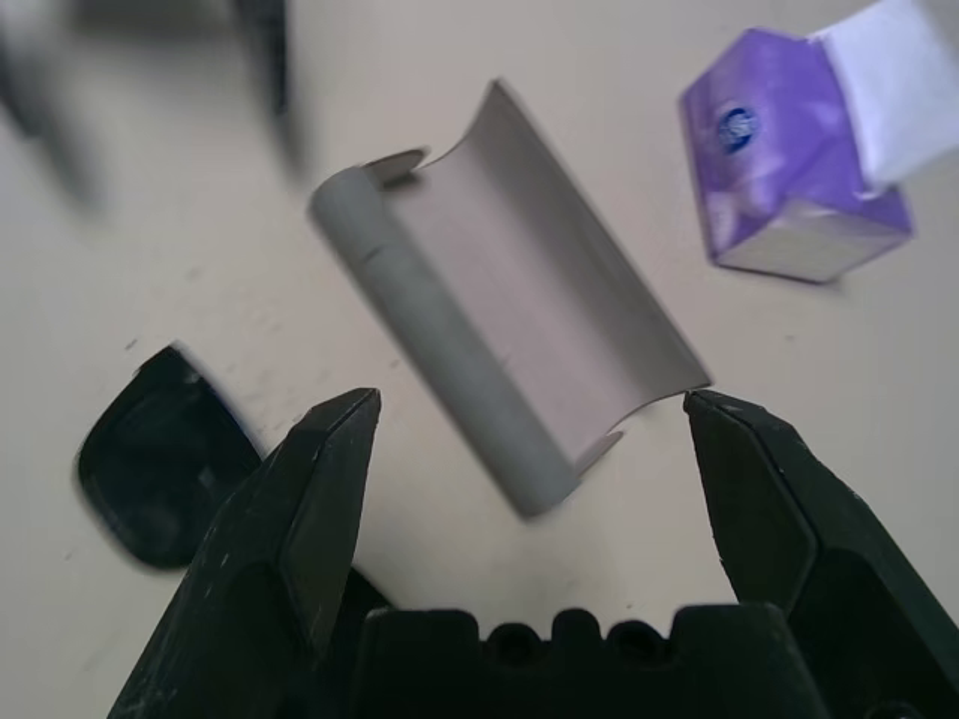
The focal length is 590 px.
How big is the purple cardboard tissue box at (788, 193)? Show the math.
Physical size ≈ 14.8 cm
Opposite edges: (719, 60), (832, 278)
Size in pixels = √((832 − 719)² + (278 − 60)²) = 246 px
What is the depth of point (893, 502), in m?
0.345
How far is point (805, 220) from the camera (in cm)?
30.5
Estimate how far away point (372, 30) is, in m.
0.281
